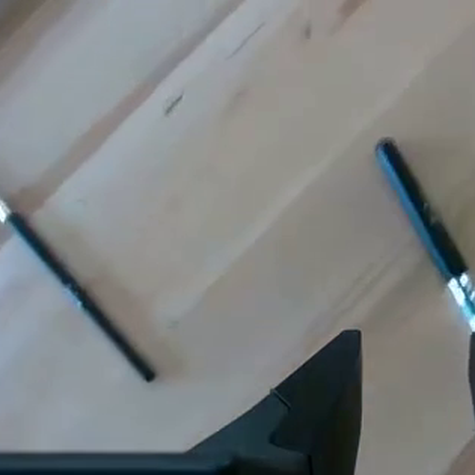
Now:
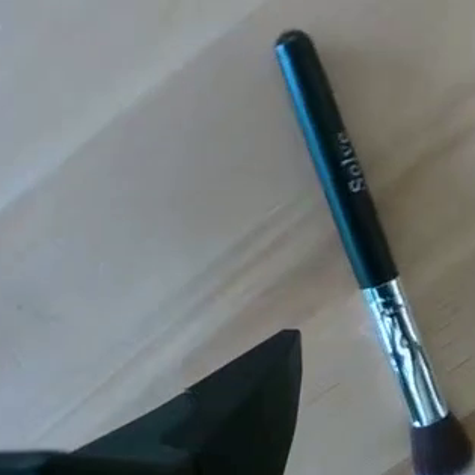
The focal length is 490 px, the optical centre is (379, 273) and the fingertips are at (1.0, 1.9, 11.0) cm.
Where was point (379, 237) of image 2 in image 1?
[453, 247]
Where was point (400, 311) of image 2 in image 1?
[474, 292]
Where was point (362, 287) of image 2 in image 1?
[448, 282]
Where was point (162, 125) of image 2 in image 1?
[313, 207]
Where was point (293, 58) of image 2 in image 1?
[387, 153]
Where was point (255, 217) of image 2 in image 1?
[372, 253]
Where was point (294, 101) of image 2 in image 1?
[391, 176]
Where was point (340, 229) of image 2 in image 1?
[427, 247]
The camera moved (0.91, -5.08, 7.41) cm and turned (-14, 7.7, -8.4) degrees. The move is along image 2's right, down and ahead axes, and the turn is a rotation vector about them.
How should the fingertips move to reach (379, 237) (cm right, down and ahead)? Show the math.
Match in image 1: (453, 247)
Lens distortion: small
With the camera's turn undone = (453, 247) rotated by (14, -7.7, 8.4) degrees = (400, 131)
Shift in y = 131 − 237 = -106 px
Pixels from centre = 131 − 273 = -142 px
Depth = (focal length × move down − pixels from centre × move ahead) / shift = (490 × (-5.08) − (-142) × 7.41) / (-106) = (-2489.2 − (-1052.22)) / (-106) = -1436.98 / (-106) = 13.6 cm
Right of the camera = (x − centre x) × depth / focal length = (379 − 379) × 13.6 / 490 = 0.0 cm
Down from the camera = (y − centre y) × depth / focal length = (237 − 273) × 13.6 / 490 = -1.0 cm
Offset = (right, down, depth) − fingertips = (0.0, -1.0, 13.6) − (1.0, 1.9, 11.0) = (-1.0, -2.9, 2.6) cm
Is that point where the fingertips would close? no
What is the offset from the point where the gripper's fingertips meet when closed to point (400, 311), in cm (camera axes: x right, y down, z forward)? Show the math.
Match in image 1: (474, 292)
Lens distortion: small
With the camera's turn undone = (474, 292) rotated by (14, -7.7, 8.4) degrees = (413, 181)
Shift in y = 181 − 311 = -130 px
Pixels from centre = 181 − 273 = -92 px
Depth = (focal length × move down − pixels from centre × move ahead) / shift = (490 × (-5.08) − (-92) × 7.41) / (-130) = (-2489.2 − (-681.72)) / (-130) = -1807.48 / (-130) = 13.9 cm
Right of the camera = (x − centre x) × depth / focal length = (400 − 379) × 13.9 / 490 = 0.6 cm
Down from the camera = (y − centre y) × depth / focal length = (311 − 273) × 13.9 / 490 = 1.1 cm
Offset = (right, down, depth) − fingertips = (0.6, 1.1, 13.9) − (1.0, 1.9, 11.0) = (-0.4, -0.8, 2.9) cm
Is that point where the fingertips would close? no
